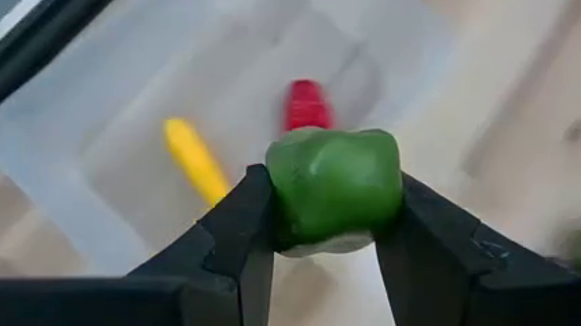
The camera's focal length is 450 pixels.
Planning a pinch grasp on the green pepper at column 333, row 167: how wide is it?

25 millimetres

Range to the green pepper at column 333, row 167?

85 millimetres

